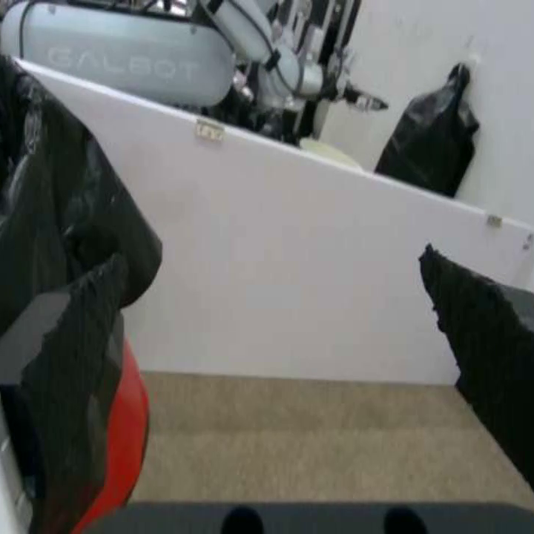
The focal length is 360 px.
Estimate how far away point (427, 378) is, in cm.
97.9
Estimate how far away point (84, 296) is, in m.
0.094
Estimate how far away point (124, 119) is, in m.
0.526
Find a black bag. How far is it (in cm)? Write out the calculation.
Location: (428, 153)
Edge pixels: (404, 111), (472, 143)
Size in pixels = sqrt((472 - 404)^2 + (143 - 111)^2) = 75 px
Actual size ≈ 24.4 cm
Depth = focal length * actual size / size in pixels = 360 * 24.4 / 75 = 117.1 cm
